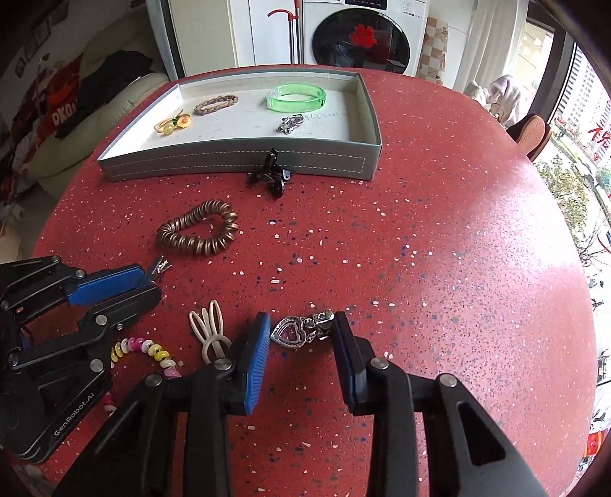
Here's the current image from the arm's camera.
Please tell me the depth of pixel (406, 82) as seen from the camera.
It's about 32.7 cm away.
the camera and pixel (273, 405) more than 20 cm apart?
no
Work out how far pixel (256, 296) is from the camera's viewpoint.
Maybe 13.7 cm.
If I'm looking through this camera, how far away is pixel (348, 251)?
Looks like 15.0 cm.
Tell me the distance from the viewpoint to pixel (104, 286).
It's roughly 11.0 cm from the lens.
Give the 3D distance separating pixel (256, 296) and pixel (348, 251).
~6.4 cm
